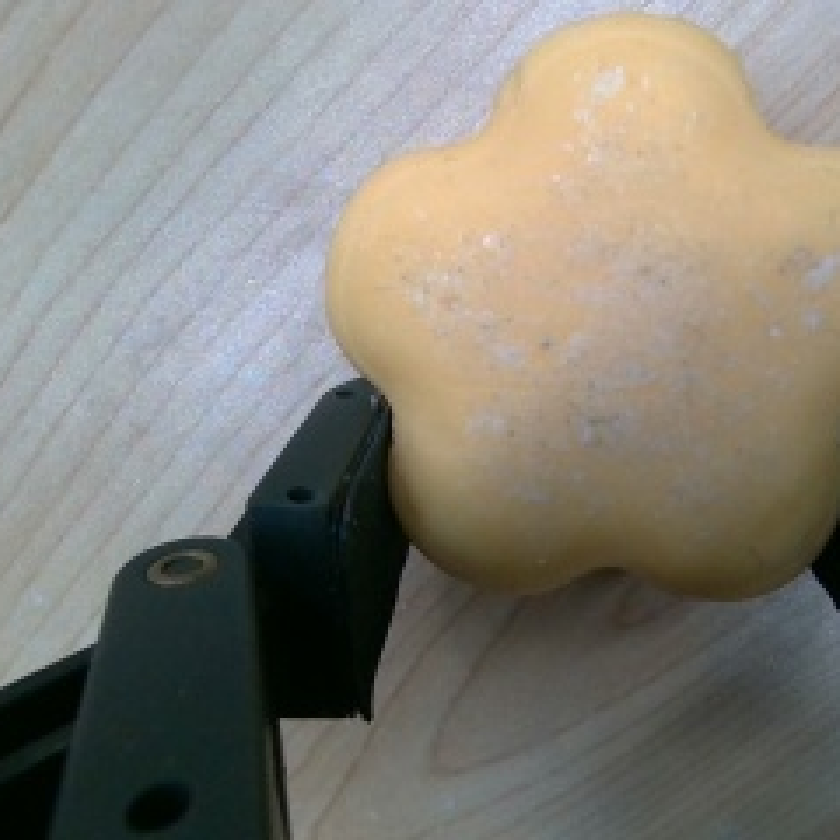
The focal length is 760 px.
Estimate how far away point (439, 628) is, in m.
0.118
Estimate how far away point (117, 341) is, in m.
0.114
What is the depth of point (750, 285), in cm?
6.5
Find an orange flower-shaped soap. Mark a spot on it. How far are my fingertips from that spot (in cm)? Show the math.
Where the fingertips would meet: at (596, 433), depth ~ 11.2 cm
Orange flower-shaped soap: at (635, 278), depth ~ 6.5 cm
Ahead = object depth - fingertip depth = 6.5 - 11.2 = -4.7 cm
Right of the fingertips ~ -0.1 cm
Down from the fingertips ~ -1.4 cm
Straight-line distance = sqrt(ahead**2 + right**2 + down**2) = sqrt((-4.7)**2 + (-0.1)**2 + (-1.4)**2) = 4.9 cm
